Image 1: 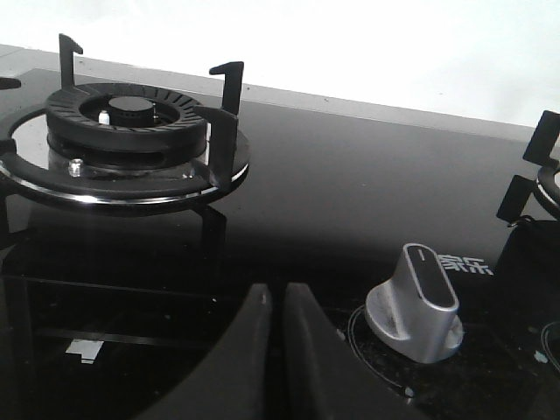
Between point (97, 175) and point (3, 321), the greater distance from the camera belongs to point (97, 175).
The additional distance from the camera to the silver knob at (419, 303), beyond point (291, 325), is 7 centimetres.
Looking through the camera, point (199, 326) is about 19 centimetres away.
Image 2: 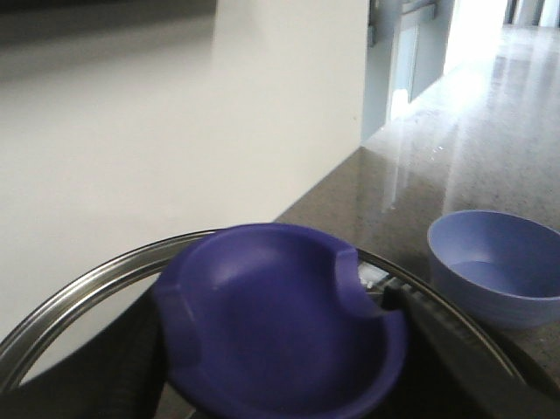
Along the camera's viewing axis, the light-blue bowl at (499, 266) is 51 centimetres out.
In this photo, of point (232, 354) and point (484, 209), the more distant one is point (484, 209).
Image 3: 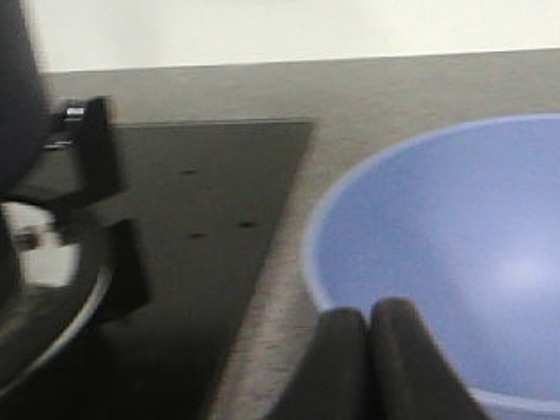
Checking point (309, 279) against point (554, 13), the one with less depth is point (309, 279).
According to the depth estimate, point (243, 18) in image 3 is 59 centimetres from the camera.
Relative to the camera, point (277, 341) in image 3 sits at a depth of 34 centimetres.
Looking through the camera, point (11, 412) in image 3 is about 32 centimetres away.
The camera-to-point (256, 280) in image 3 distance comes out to 36 centimetres.
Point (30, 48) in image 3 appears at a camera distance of 33 centimetres.
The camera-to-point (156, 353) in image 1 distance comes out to 17 centimetres.
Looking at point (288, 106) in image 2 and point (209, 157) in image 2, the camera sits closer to point (209, 157) in image 2.
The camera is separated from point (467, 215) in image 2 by 51 centimetres.
